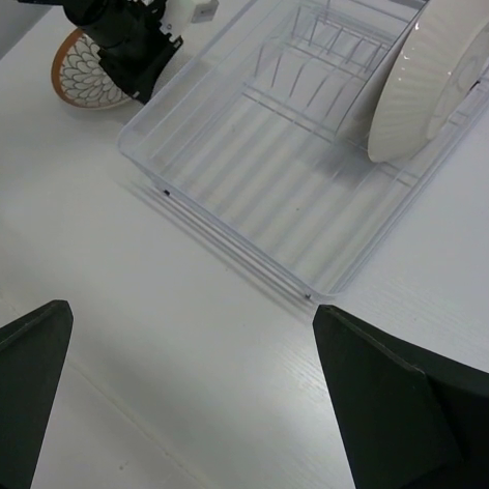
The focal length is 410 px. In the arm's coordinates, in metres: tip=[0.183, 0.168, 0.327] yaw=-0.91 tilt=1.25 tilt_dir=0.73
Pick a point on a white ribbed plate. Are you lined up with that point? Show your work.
White ribbed plate: pixel (433, 73)
Spot straight below the gripper: (254, 385)
Offset right in the picture ≈ 0.184 m
Offset up in the picture ≈ 0.245 m
Picture right, in the arm's axes = (cos(yaw), sin(yaw)) = (cos(-0.91), sin(-0.91)) = (0.614, -0.790)
Picture up, in the arm's axes = (-sin(yaw), cos(yaw)) = (0.790, 0.614)
Move = offset right × picture right + offset up × picture up = 0.184 × (0.614, -0.790) + 0.245 × (0.790, 0.614) = (0.307, 0.005) m
Target = tip + move = (0.183, 0.168) + (0.307, 0.005) = (0.490, 0.173) m
Distance to move = √(0.307² + 0.005²) = 0.307 m
Lined up (within 0.02 m)? 0.307 ≥ 0.02, so no
